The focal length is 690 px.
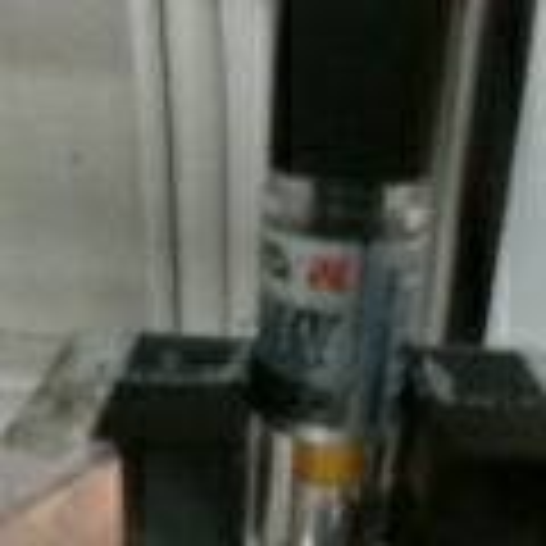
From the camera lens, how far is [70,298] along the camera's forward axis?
0.155 m

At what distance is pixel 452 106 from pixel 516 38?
1.2cm

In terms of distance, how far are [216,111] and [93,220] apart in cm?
4.1

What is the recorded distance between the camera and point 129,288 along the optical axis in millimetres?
152

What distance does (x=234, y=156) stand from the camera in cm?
12.8

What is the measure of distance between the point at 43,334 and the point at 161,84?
0.220 ft

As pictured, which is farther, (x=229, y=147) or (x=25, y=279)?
(x=25, y=279)

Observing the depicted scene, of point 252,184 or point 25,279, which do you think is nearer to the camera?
point 252,184

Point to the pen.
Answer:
(343, 298)

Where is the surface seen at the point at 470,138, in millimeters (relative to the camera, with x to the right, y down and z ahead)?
(26, -23, 103)

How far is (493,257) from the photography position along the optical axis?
0.357 feet

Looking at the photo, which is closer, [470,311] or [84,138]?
[470,311]

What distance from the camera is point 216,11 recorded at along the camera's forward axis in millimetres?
120

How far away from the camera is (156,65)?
0.121m

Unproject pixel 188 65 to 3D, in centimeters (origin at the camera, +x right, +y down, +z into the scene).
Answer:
(-1.9, -4.1, 12.4)

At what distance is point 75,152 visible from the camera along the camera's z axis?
0.470 ft

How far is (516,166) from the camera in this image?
0.219 meters
